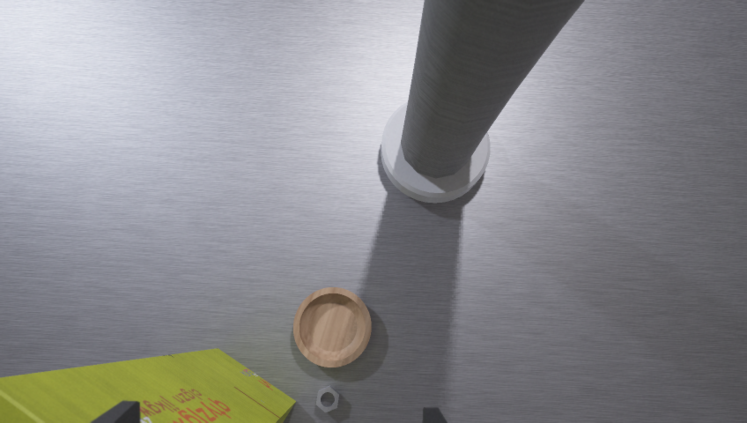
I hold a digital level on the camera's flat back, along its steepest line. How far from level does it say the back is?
14 deg

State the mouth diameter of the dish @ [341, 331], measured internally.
5 centimetres

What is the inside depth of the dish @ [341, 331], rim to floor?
1 centimetre

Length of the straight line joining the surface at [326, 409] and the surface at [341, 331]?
6 centimetres

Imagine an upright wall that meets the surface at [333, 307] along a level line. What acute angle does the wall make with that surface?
89 deg

